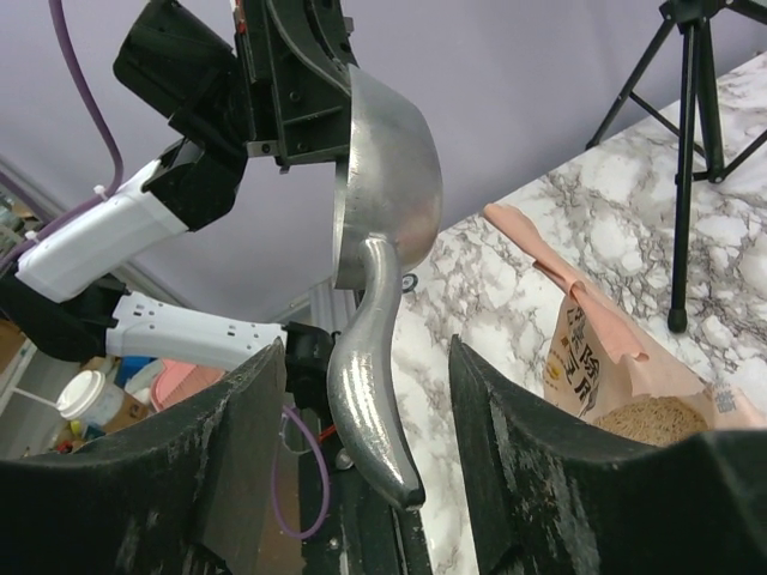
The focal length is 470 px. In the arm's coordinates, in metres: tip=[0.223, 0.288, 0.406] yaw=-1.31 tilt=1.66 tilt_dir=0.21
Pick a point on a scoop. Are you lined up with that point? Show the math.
Scoop: at (387, 218)
Spot straight below the gripper: (367, 352)
Gap right in the image ≈ 0.014 m
Gap up in the image ≈ 0.048 m
Image right, in the arm's axes = (cos(yaw), sin(yaw)) = (cos(-1.31), sin(-1.31)) = (0.258, -0.966)
Image up, in the arm's axes = (-sin(yaw), cos(yaw)) = (0.966, 0.258)
Move = gap right × image right + gap up × image up = 0.014 × (0.258, -0.966) + 0.048 × (0.966, 0.258) = (0.050, -0.001) m
Goal = tip + move = (0.223, 0.288) + (0.050, -0.001) = (0.273, 0.287) m
Length of the move = √(0.050² + (-0.001)²) = 0.050 m
Lined up (within 0.02 m)? 0.050 ≥ 0.02, so no
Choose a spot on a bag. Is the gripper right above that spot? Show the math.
Bag: at (611, 376)
Spot straight below the gripper: (367, 352)
Gap right in the image ≈ 0.070 m
Gap up in the image ≈ 0.062 m (as if seen from straight overhead; perspective puts the point's pixel below the landing spot)
Image right, in the arm's axes = (cos(yaw), sin(yaw)) = (cos(-1.31), sin(-1.31)) = (0.258, -0.966)
Image up, in the arm's axes = (-sin(yaw), cos(yaw)) = (0.966, 0.258)
Move = gap right × image right + gap up × image up = 0.070 × (0.258, -0.966) + 0.062 × (0.966, 0.258) = (0.078, -0.052) m
Goal = tip + move = (0.223, 0.288) + (0.078, -0.052) = (0.301, 0.236) m
Length of the move = √(0.078² + (-0.052)²) = 0.094 m
Lined up (within 0.02 m)? 0.094 ≥ 0.02, so no
